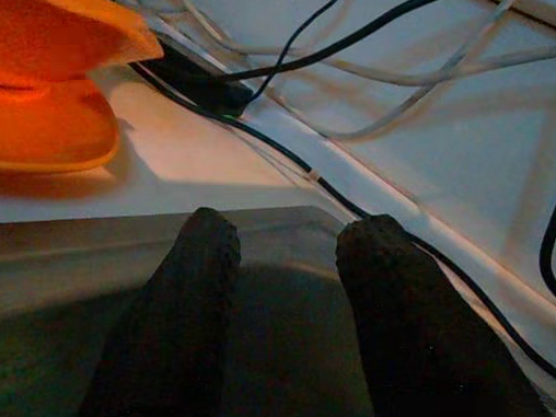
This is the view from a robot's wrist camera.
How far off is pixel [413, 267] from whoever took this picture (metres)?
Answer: 0.077
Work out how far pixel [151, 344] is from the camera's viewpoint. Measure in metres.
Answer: 0.061
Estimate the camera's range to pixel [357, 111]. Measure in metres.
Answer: 0.386
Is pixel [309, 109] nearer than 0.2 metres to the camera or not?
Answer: No.
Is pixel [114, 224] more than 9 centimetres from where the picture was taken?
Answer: Yes.
